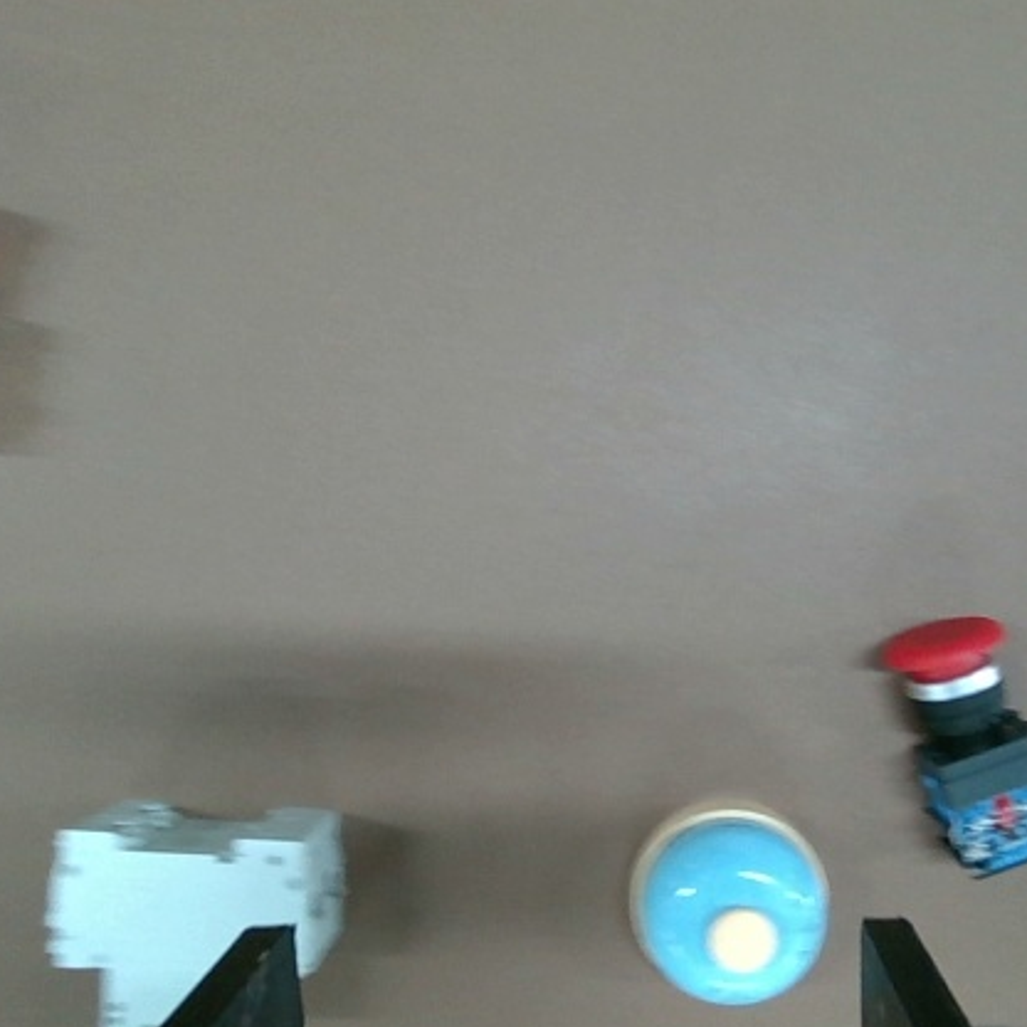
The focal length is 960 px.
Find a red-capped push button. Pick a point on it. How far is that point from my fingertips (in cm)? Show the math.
Where the fingertips would meet: at (579, 939), depth ≈ 16.4 cm
Red-capped push button: at (941, 650), depth ≈ 29.5 cm
Ahead = object depth − fingertip depth = 29.5 − 16.4 = 13.1 cm
Right of the fingertips ≈ 10.3 cm
Down from the fingertips ≈ -4.2 cm
Total distance = √(ahead² + right² + down²) = √(13.1² + 10.3² + (-4.2)²) = 17.2 cm
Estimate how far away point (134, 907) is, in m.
0.286
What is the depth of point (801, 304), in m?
0.316
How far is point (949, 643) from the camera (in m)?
0.295
